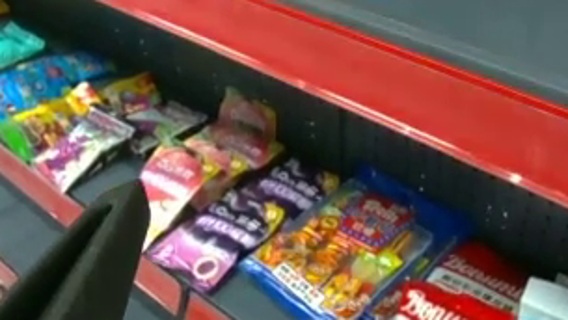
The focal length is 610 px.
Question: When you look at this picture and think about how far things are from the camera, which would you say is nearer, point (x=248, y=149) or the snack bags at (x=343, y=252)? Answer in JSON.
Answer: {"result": "snack bags at (x=343, y=252)"}

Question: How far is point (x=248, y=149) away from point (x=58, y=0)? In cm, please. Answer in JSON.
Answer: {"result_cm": 59}

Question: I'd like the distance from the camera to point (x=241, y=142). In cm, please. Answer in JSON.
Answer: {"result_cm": 95}

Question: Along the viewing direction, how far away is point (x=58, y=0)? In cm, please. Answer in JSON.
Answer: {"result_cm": 127}

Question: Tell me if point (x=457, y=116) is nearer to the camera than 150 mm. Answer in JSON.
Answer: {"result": false}

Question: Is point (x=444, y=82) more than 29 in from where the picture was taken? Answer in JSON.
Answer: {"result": false}

